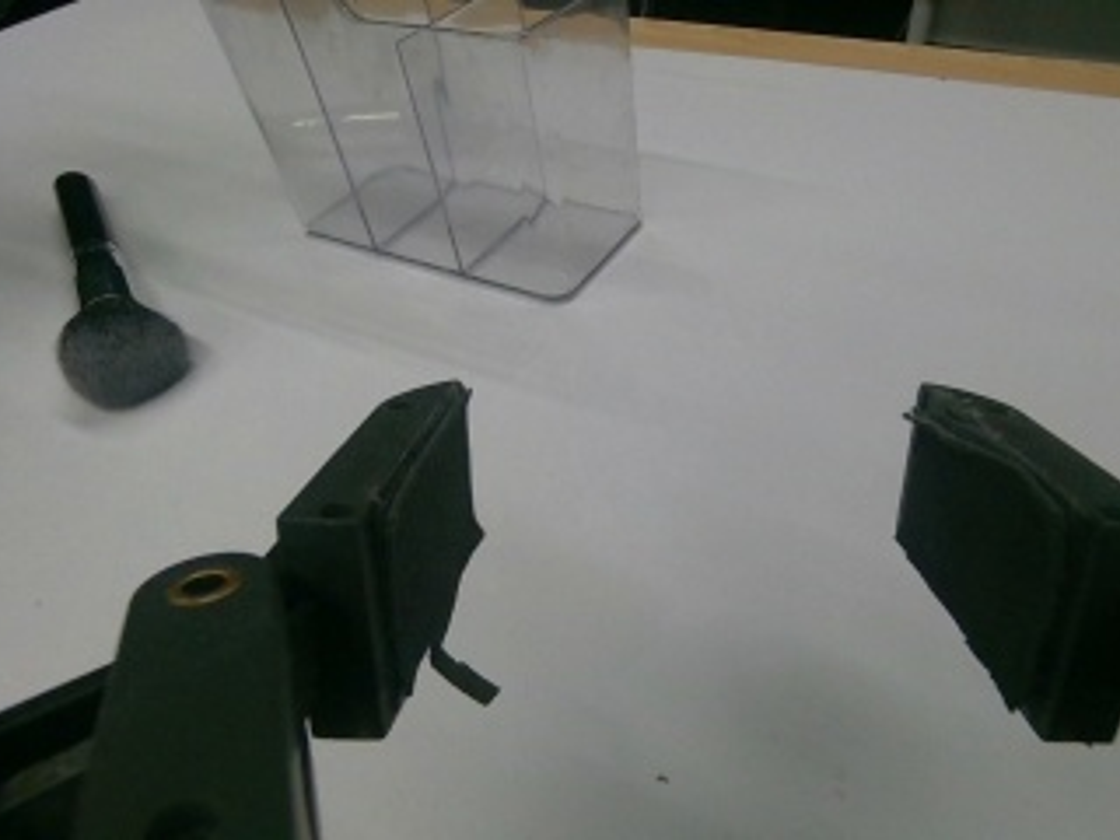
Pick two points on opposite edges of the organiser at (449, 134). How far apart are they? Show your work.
Real size ≈ 13.2 cm
Edges: (271, 150), (635, 150)
Apparent size = 635 − 271 = 364 px
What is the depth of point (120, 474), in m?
0.22
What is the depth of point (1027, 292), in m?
0.25
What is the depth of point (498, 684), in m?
0.17
